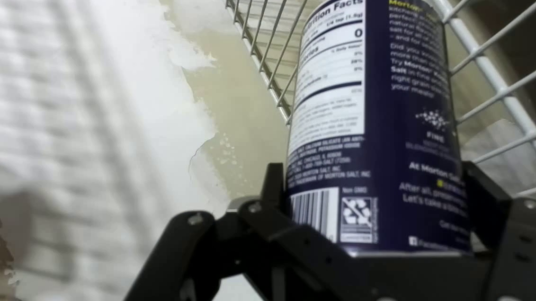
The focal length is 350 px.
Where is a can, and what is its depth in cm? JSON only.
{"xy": [375, 189], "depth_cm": 12.1}
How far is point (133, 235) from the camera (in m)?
0.334
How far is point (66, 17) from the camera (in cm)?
40.1
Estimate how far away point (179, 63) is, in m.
0.424
